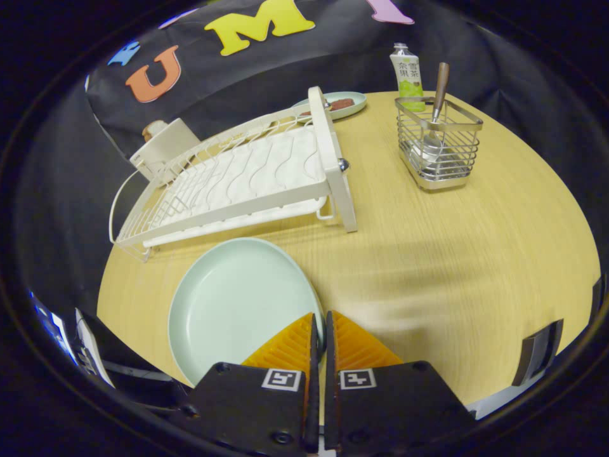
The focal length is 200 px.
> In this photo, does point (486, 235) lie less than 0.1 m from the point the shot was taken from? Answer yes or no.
No.
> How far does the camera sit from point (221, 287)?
About 0.219 m.
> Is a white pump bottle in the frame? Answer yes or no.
No.
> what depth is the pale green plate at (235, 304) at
About 0.200 m.
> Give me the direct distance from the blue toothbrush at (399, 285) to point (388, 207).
Not in view.
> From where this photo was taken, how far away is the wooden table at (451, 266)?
About 0.154 m.
